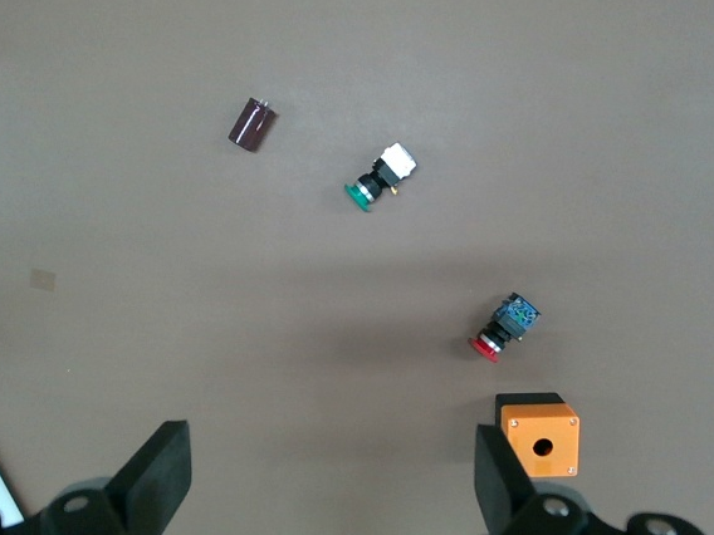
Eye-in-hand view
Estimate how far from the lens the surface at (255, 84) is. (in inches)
21.2 inches
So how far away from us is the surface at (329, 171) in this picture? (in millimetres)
551 millimetres
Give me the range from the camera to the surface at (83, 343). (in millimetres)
604 millimetres
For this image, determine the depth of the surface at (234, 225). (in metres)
0.568 metres
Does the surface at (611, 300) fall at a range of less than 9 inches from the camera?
No
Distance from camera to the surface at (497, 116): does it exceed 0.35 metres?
Yes
